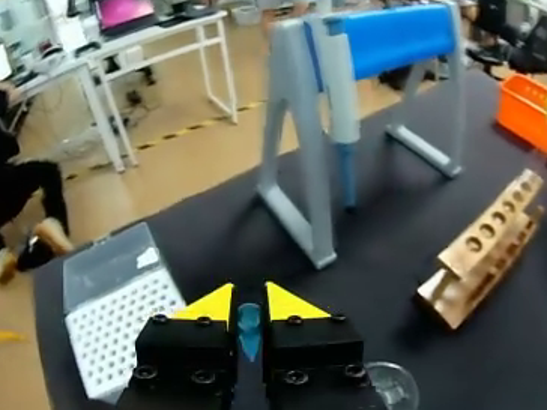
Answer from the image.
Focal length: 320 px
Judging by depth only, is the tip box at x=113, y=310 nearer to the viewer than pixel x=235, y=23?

yes

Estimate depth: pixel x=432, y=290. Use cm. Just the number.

34.0

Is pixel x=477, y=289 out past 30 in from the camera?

no

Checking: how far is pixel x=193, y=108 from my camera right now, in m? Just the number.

2.234

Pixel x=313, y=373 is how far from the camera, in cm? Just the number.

7.7

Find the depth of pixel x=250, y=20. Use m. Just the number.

3.726

